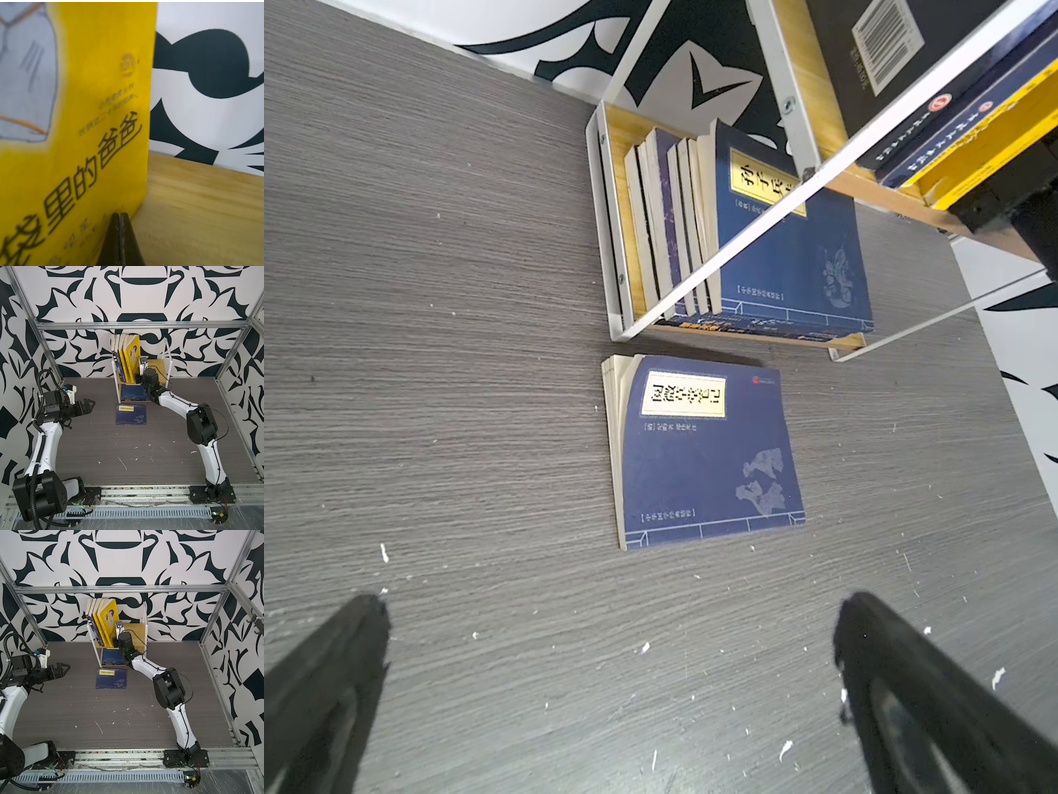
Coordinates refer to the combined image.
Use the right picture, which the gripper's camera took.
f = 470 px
The left-right offset of the navy book at 706,454 with respect to the end effector is 8.2 cm to the right.
The approach-axis offset between the TCP and the navy book at 706,454 is 24.2 cm.
